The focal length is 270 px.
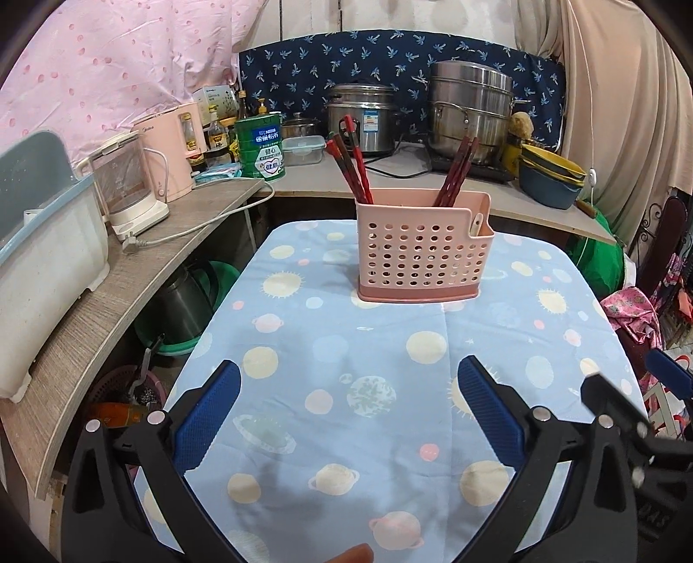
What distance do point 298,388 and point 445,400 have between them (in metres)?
0.163

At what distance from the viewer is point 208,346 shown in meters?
0.319

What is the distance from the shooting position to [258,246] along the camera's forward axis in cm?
83.5

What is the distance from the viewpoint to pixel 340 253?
0.475 metres

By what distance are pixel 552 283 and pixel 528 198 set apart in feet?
1.288

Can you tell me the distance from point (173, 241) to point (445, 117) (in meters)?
0.763

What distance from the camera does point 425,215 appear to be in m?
0.288

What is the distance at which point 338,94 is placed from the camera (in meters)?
0.718

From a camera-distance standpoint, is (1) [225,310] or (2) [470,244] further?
(1) [225,310]

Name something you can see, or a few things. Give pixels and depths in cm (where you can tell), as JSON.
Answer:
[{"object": "pink perforated utensil holder", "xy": [422, 256], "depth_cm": 32.6}, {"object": "blue planet-print tablecloth", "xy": [347, 390], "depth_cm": 27.4}, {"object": "green tin", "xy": [260, 145], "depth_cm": 60.4}, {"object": "white dish rack", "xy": [39, 243]}, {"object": "steel steamer pot", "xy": [470, 108], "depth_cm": 57.2}, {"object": "rice cooker", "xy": [364, 117], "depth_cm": 73.0}]

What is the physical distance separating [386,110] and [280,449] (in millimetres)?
909

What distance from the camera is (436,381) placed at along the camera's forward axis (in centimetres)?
27.4

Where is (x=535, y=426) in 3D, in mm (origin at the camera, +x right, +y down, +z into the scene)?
(57, 45, 57)

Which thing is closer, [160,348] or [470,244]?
[470,244]

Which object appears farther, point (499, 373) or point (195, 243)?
point (195, 243)

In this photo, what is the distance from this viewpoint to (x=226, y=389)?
3.63 inches

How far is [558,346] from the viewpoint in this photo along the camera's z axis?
11.14 inches

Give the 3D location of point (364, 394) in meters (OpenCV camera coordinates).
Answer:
(0.019, 0.123, 0.269)
